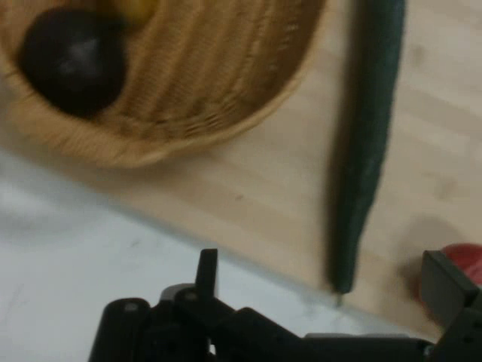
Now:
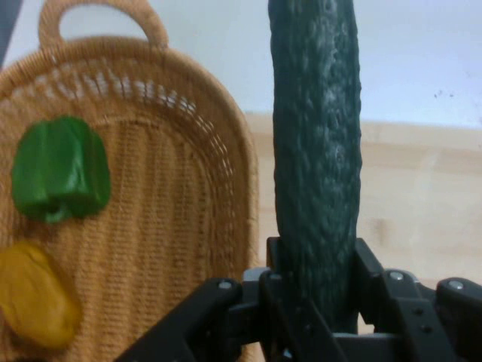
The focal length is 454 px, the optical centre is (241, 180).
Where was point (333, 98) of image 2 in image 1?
out of view
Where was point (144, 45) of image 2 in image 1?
out of view
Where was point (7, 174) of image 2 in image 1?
out of view
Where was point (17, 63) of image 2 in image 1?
out of view
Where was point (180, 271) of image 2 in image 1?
[241, 25]
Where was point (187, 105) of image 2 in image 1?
out of view
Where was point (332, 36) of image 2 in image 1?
out of view
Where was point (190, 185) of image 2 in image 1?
out of view
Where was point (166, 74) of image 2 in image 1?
out of view
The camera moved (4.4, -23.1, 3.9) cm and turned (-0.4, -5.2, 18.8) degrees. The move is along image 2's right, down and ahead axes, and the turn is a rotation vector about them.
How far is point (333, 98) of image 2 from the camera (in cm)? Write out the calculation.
In image 1: out of view, so can't triangulate
Depth by eye ≈ 14.5 cm
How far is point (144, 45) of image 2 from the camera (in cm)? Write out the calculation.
In image 1: out of view, so can't triangulate
Depth by eye ≈ 38.3 cm
